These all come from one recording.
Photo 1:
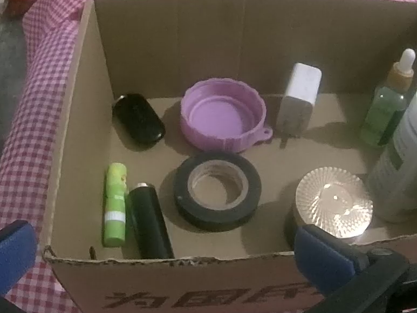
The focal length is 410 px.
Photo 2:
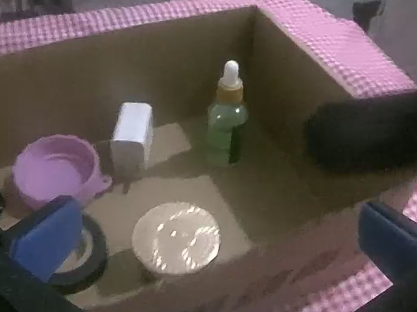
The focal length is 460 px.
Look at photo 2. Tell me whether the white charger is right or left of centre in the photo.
left

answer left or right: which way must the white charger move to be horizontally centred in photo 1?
left

